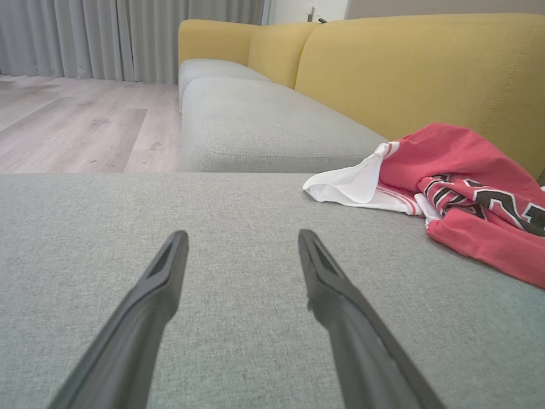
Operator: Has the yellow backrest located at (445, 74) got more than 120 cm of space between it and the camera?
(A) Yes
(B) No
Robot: B
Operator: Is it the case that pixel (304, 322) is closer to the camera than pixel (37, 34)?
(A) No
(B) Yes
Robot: B
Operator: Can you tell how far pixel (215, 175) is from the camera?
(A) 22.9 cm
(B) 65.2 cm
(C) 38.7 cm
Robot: C
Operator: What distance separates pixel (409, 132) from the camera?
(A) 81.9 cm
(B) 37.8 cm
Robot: A
